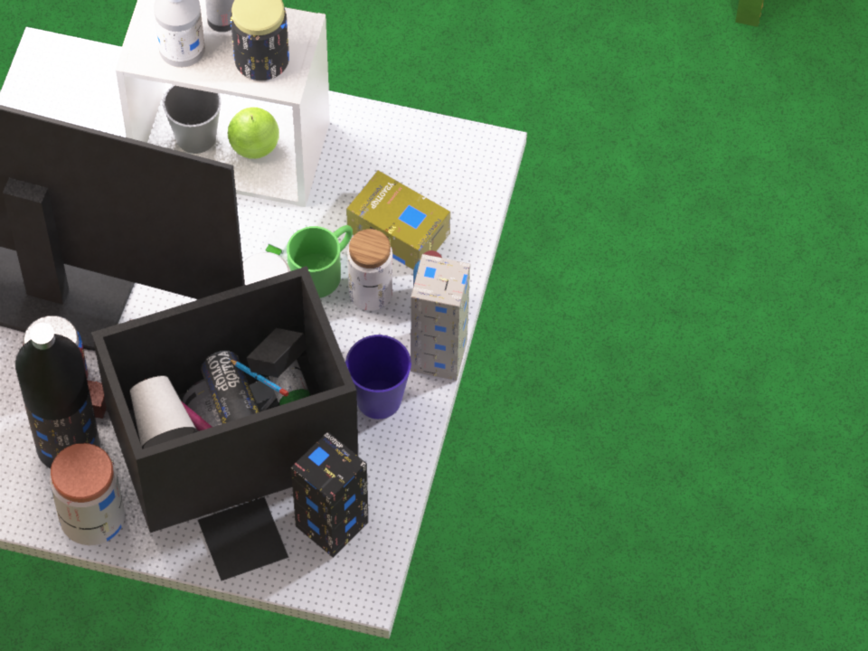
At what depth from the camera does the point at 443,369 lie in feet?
12.52

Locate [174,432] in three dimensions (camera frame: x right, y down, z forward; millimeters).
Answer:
(-348, 143, 3671)

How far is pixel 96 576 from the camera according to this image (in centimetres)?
463.4

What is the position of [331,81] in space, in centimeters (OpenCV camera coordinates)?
(-19.2, -45.6, 513.7)

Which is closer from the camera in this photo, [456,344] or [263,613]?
[456,344]

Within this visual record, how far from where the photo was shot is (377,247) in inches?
149.25

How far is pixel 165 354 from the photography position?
12.183 feet

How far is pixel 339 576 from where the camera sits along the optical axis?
3.69m

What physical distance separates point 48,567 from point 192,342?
1.06 meters

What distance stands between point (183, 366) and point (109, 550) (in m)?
0.27

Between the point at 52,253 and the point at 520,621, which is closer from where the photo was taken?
the point at 52,253

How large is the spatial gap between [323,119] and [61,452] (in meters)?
0.68

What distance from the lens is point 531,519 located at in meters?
4.69

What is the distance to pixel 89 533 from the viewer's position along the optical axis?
366.7cm

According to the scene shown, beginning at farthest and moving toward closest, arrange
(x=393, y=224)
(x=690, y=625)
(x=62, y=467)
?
(x=690, y=625), (x=393, y=224), (x=62, y=467)

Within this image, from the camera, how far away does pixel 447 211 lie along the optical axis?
3901 millimetres

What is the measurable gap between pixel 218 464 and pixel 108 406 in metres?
0.23
